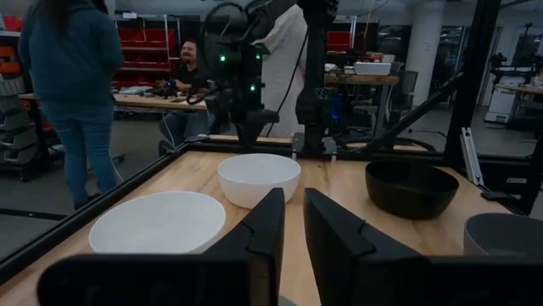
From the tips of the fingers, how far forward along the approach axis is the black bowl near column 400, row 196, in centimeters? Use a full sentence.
The fingertips would come level with the black bowl near column 400, row 196 after a forward move of 31.6 centimeters.
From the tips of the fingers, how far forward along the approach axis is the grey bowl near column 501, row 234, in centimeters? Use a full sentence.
The fingertips would come level with the grey bowl near column 501, row 234 after a forward move of 21.8 centimeters.
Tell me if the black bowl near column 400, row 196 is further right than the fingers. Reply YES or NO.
YES
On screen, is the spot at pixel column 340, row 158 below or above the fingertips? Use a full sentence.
In the image, the spot at pixel column 340, row 158 is above the fingertips.
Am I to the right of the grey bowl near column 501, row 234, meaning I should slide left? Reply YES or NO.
NO
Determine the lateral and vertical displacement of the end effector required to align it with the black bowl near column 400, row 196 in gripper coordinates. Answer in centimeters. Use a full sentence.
Aligning the claw with the black bowl near column 400, row 196 in the gripper's frame takes 20.4 centimeters to the right and 16.7 centimeters down.
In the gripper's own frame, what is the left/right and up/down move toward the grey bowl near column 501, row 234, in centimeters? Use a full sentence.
Aligning the claw with the grey bowl near column 501, row 234 in the gripper's frame takes 30.1 centimeters to the right and 17.2 centimeters down.
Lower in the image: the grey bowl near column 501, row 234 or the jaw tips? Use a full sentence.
In the image, the grey bowl near column 501, row 234 appears lower than the jaw tips.
